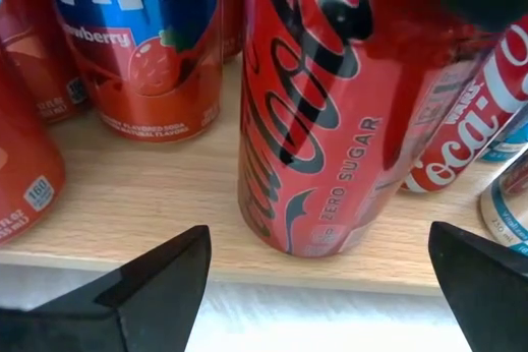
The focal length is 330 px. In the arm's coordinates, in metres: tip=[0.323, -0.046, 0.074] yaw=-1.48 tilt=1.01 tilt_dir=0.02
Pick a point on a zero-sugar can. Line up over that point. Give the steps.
Zero-sugar can: pixel (309, 142)
Going straight down, the gripper lands at: (293, 315)
Offset right in the image: about -0.009 m, ignoring height (the point only appears right of the landing spot because of the viewpoint)
Offset up in the image: about 0.014 m
Image right, in the arm's axes = (cos(yaw), sin(yaw)) = (cos(-1.48), sin(-1.48)) = (0.091, -0.996)
Image up, in the arm's axes = (-sin(yaw), cos(yaw)) = (0.996, 0.091)
Move = offset right * image right + offset up * image up = -0.009 * (0.091, -0.996) + 0.014 * (0.996, 0.091) = (0.013, 0.010) m
Goal = tip + move = (0.323, -0.046) + (0.013, 0.010) = (0.336, -0.036) m
Distance to move = sqrt(0.013^2 + 0.010^2) = 0.016 m
Lined up before the move (within 0.02 m)? 0.016 < 0.02, so yes
